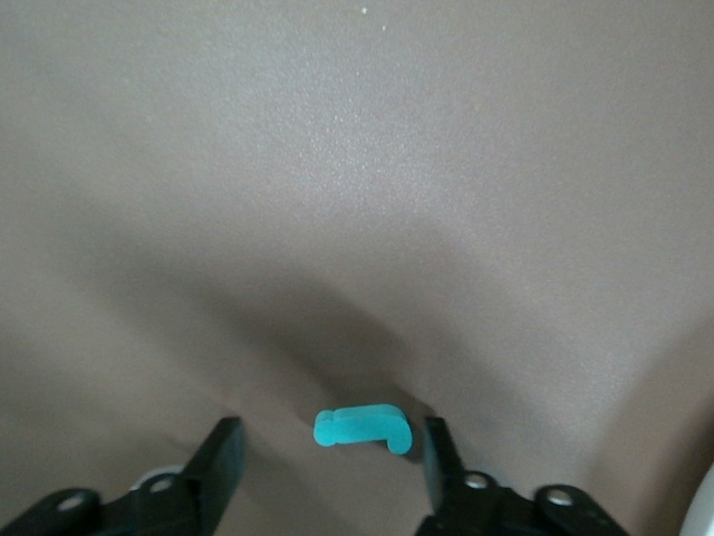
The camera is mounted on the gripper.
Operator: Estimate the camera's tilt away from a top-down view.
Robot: Approximately 6°.
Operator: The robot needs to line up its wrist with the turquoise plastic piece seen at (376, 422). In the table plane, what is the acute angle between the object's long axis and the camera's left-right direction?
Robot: Approximately 9°.
